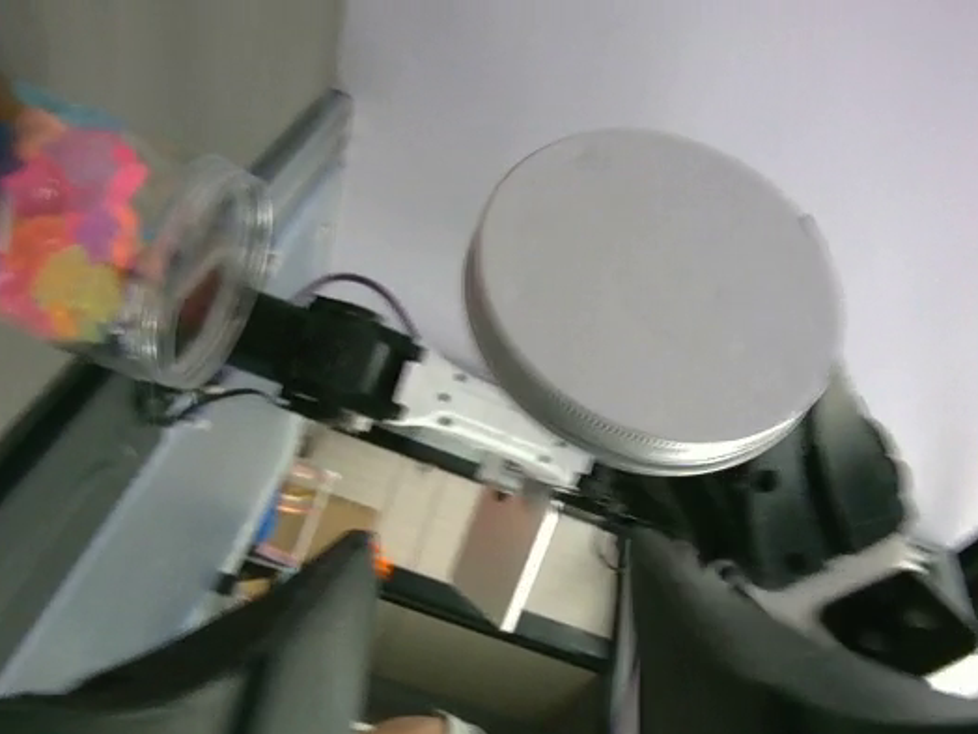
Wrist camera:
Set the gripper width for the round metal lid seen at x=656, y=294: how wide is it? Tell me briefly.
I'd estimate 82 mm.
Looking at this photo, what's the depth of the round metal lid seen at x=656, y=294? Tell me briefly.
About 152 mm.
